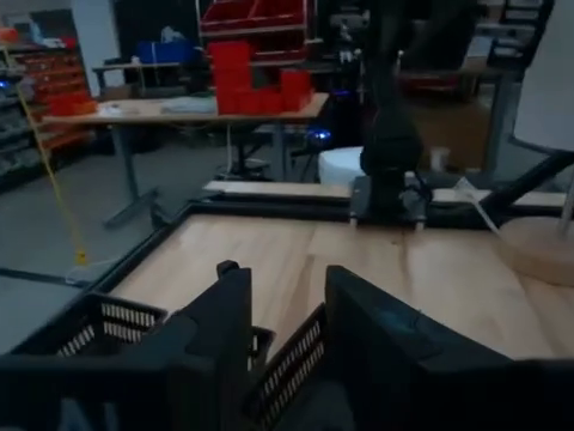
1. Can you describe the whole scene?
Two dark gripper fingers reach over a pale wooden work surface with a black frame, with black slotted baskets near the bottom of the view. Beyond it, a dimly lit workshop holds a table with red bins on it and shelving. A dark robot arm-like shape stands at the far edge of the work surface.
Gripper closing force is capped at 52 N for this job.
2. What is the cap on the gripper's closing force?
52 N
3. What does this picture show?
It shows a dim workshop seen from a robot's gripper, with a light wooden work surface in front and tables and shelves behind it.
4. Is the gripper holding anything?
No object can be seen held between the gripper's fingers.
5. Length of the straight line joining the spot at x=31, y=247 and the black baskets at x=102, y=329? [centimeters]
Approximately 241.8 cm.
